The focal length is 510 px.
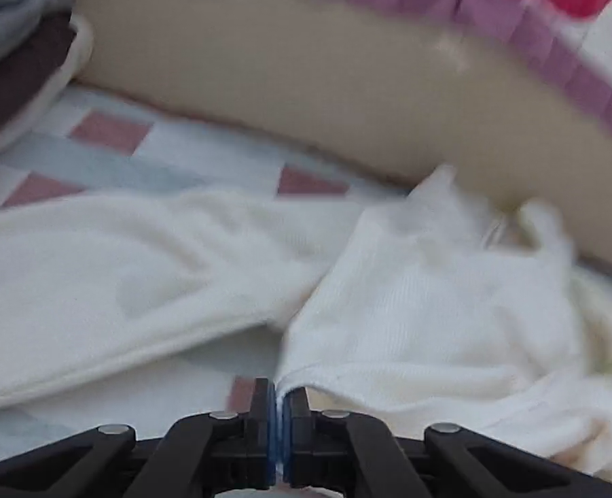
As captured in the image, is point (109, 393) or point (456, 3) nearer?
point (109, 393)

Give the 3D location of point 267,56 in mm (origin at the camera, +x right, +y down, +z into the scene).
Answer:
(-37, -193, 483)

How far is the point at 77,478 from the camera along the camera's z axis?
6.9cm

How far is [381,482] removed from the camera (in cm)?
7.2

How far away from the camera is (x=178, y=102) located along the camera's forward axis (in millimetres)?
517

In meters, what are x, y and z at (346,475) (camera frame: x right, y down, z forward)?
(0.008, 0.045, 0.093)

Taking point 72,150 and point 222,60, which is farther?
point 222,60

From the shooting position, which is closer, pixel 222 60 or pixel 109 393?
pixel 109 393

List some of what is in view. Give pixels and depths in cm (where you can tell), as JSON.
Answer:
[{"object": "striped mat", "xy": [145, 158], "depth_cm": 44.3}, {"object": "cream long-sleeved garment", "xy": [437, 315]}]

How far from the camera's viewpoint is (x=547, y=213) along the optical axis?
52.7 cm

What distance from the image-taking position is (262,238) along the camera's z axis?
386 millimetres

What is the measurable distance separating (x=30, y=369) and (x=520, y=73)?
499mm

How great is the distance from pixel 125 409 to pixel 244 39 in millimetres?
372

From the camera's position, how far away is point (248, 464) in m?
0.09

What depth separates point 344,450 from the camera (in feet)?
0.31

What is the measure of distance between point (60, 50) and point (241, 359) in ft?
1.08

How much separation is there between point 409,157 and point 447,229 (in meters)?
0.12

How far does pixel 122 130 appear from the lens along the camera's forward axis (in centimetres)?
46.4
